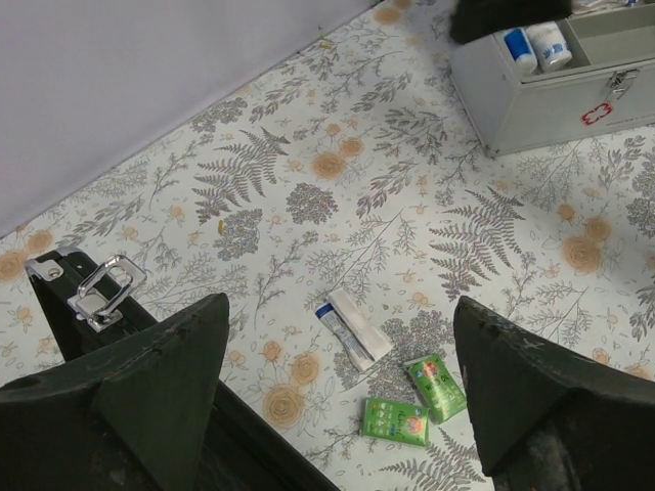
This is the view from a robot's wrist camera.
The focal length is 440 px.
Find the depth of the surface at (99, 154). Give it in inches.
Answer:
22 inches
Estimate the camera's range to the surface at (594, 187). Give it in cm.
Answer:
52 centimeters
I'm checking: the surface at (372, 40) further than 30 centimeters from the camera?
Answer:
yep
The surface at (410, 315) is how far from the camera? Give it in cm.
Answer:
46 centimeters
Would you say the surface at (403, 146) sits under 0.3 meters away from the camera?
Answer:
nope
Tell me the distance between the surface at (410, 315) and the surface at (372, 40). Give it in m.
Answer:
0.42 meters
